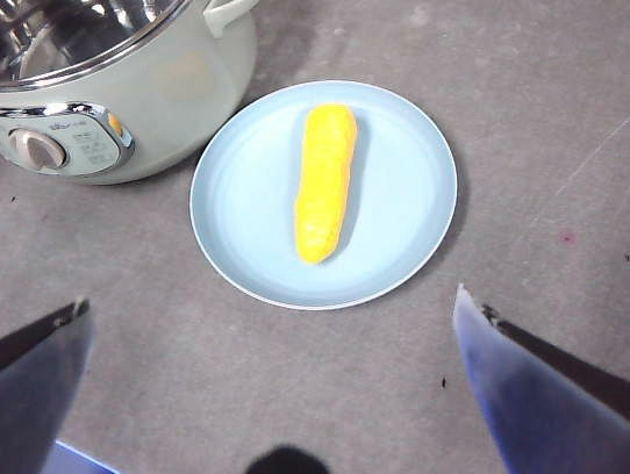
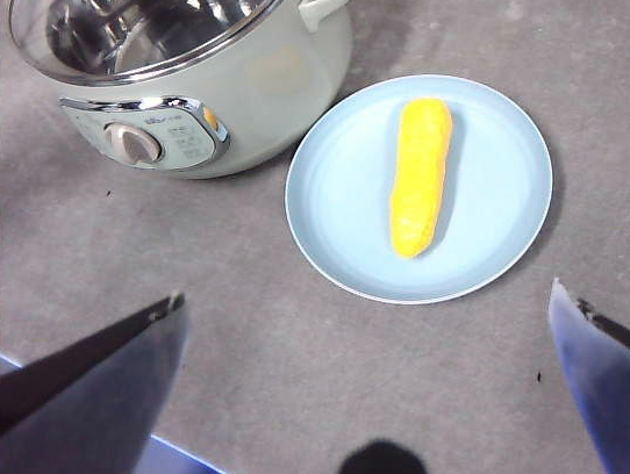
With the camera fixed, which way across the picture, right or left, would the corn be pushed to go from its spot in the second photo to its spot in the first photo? left
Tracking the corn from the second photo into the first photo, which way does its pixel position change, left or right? left
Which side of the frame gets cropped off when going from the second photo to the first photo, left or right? left
